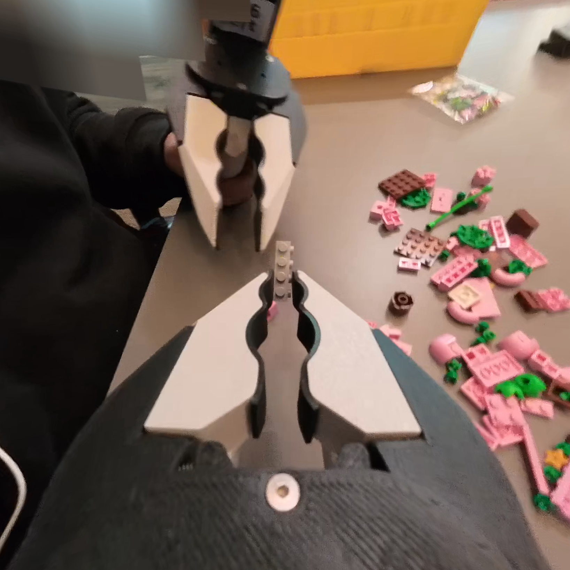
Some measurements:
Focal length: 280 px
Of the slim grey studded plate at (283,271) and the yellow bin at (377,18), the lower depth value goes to the slim grey studded plate.
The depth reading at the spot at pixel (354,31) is 39.3 cm.
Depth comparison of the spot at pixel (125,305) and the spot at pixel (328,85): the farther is the spot at pixel (328,85).
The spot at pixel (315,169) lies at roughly 32.1 cm from the camera.
